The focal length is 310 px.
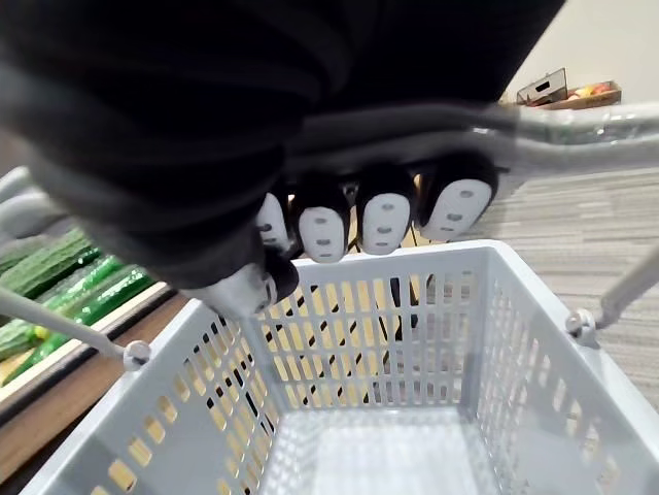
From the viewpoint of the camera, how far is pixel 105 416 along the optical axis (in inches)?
6.40

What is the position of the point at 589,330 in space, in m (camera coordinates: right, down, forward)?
(0.116, 0.031, 0.134)

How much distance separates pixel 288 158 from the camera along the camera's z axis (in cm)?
8.0

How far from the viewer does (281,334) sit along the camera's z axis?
0.329m

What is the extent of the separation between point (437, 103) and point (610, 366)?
0.432 ft

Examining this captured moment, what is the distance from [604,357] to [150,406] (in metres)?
0.239

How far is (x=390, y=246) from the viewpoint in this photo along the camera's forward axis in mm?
104

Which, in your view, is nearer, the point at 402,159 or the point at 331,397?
the point at 402,159

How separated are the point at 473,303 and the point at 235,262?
9.86 inches

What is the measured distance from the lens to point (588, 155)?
0.071 meters

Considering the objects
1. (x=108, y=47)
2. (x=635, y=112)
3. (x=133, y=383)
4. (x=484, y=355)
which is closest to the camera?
(x=108, y=47)

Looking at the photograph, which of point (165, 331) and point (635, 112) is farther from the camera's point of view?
point (165, 331)

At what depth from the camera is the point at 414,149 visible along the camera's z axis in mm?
78

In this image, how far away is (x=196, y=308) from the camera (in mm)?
254

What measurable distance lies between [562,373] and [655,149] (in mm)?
115

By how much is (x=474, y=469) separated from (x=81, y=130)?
35.3 centimetres

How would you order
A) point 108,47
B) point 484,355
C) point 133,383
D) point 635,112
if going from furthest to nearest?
point 484,355, point 133,383, point 635,112, point 108,47

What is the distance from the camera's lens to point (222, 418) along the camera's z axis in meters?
0.264

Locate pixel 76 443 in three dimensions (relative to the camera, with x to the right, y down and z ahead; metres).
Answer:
(-0.118, 0.089, 0.148)

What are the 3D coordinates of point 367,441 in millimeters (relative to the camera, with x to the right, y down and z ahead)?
(47, 185, 316)

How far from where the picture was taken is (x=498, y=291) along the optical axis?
232 mm

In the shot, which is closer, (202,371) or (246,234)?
(246,234)

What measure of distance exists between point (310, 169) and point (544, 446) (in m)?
0.190
